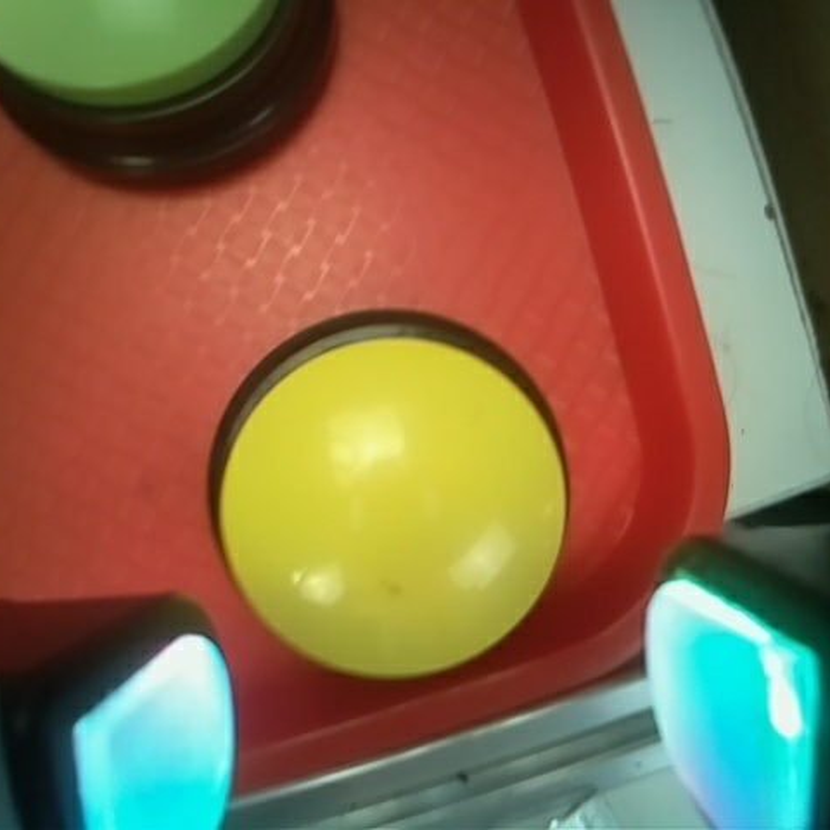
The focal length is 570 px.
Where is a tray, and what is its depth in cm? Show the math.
Location: (467, 177)
Edge pixels: (324, 92), (324, 768)
Span in the image = 768 - 92 = 676 px
Physical span ≈ 16.9 cm
Distance from the camera = focal length × physical span / span in the image = 570 × 16.9 / 676 = 14.2 cm
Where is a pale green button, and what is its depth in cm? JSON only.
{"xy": [106, 52], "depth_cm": 10.4}
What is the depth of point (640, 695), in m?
0.141
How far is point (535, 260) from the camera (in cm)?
14.9
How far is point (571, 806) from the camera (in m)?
0.146
